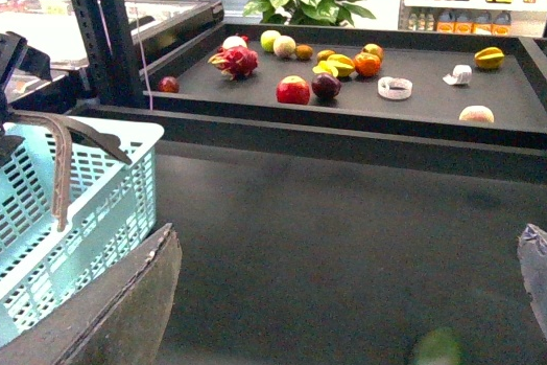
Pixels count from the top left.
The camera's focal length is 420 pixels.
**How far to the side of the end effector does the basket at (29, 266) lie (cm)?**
left by 28.9cm

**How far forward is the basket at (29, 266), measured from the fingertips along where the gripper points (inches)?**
8.7in

